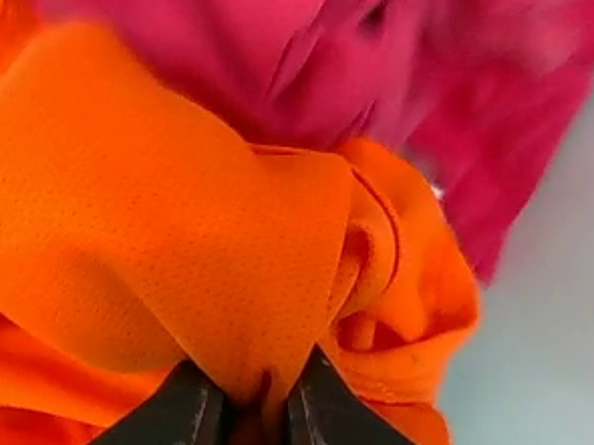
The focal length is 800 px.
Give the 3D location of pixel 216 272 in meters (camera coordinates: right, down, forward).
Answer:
(-0.012, 0.007, 0.113)

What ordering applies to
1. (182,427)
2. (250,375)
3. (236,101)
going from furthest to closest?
(236,101) > (250,375) > (182,427)

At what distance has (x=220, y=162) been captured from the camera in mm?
123

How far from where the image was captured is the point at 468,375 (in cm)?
44.0

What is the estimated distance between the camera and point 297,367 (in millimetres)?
116

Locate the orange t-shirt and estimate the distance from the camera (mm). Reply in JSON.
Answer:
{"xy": [123, 202], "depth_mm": 115}

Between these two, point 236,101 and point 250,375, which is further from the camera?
point 236,101

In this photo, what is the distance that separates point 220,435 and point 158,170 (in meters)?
0.04

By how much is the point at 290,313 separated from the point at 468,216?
275mm

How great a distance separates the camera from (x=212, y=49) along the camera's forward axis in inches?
7.54

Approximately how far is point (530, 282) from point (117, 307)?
1.025 feet

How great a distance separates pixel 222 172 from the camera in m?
0.12

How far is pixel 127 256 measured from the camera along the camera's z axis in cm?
11.4

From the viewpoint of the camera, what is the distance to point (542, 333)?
39.2cm

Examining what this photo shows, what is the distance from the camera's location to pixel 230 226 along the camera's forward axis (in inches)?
4.54

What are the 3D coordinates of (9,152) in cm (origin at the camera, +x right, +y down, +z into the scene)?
(-4.7, -1.1, 12.6)

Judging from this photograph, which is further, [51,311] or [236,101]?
[236,101]

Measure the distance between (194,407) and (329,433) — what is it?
0.02m
